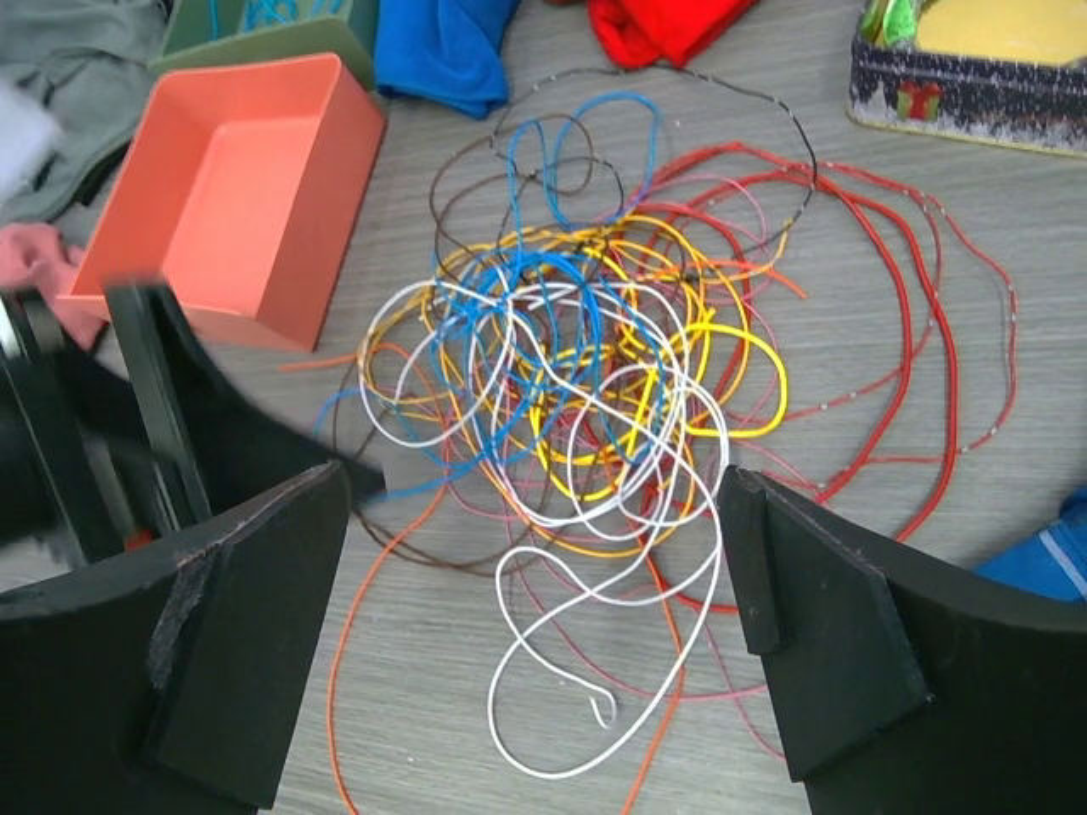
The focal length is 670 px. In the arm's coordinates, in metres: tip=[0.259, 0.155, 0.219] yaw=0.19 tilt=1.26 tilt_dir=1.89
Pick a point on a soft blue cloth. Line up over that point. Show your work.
Soft blue cloth: pixel (435, 50)
Going straight down, the gripper lands at: (692, 579)
Offset right in the image ≈ -0.133 m
Offset up in the image ≈ 0.340 m
Image right, in the arm's axes = (cos(yaw), sin(yaw)) = (cos(0.19), sin(0.19)) = (0.982, 0.189)
Image up, in the arm's axes = (-sin(yaw), cos(yaw)) = (-0.189, 0.982)
Move = offset right · image right + offset up · image up = -0.133 · (0.982, 0.189) + 0.340 · (-0.189, 0.982) = (-0.195, 0.309) m
New position = tip + move = (0.259, 0.155) + (-0.195, 0.309) = (0.064, 0.464) m
Length of the move = √((-0.195)² + 0.309²) = 0.365 m
Lined up already (within 0.02 m)? 0.365 ≥ 0.02, so no
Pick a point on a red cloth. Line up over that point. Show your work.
Red cloth: pixel (639, 33)
Going straight down, the gripper lands at: (692, 579)
Offset right in the image ≈ -0.003 m
Offset up in the image ≈ 0.334 m
Image right, in the arm's axes = (cos(yaw), sin(yaw)) = (cos(0.19), sin(0.19)) = (0.982, 0.189)
Image up, in the arm's axes = (-sin(yaw), cos(yaw)) = (-0.189, 0.982)
Move = offset right · image right + offset up · image up = -0.003 · (0.982, 0.189) + 0.334 · (-0.189, 0.982) = (-0.066, 0.327) m
New position = tip + move = (0.259, 0.155) + (-0.066, 0.327) = (0.193, 0.482) m
Length of the move = √((-0.066)² + 0.327²) = 0.334 m
Lined up already (within 0.02 m)? 0.334 ≥ 0.02, so no
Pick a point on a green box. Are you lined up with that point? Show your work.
Green box: pixel (345, 33)
Going straight down, the gripper lands at: (692, 579)
Offset right in the image ≈ -0.196 m
Offset up in the image ≈ 0.366 m
Image right, in the arm's axes = (cos(yaw), sin(yaw)) = (cos(0.19), sin(0.19)) = (0.982, 0.189)
Image up, in the arm's axes = (-sin(yaw), cos(yaw)) = (-0.189, 0.982)
Move = offset right · image right + offset up · image up = -0.196 · (0.982, 0.189) + 0.366 · (-0.189, 0.982) = (-0.262, 0.322) m
New position = tip + move = (0.259, 0.155) + (-0.262, 0.322) = (-0.003, 0.477) m
Length of the move = √((-0.262)² + 0.322²) = 0.415 m
Lined up (within 0.02 m)? 0.415 ≥ 0.02, so no
